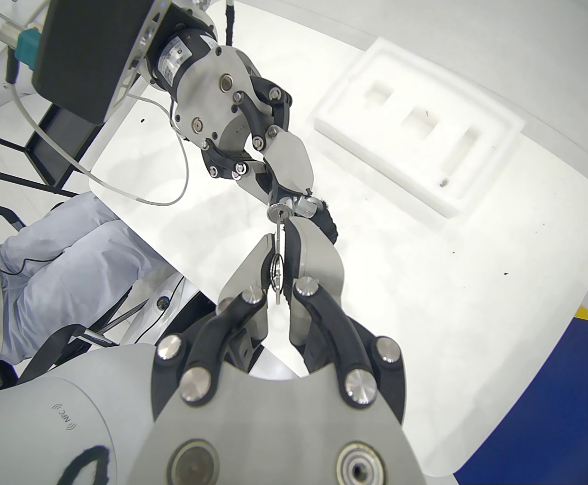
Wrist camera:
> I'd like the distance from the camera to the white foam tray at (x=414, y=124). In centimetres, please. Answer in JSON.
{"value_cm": 37.2}
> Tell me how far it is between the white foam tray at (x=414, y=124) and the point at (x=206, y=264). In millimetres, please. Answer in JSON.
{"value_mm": 468}
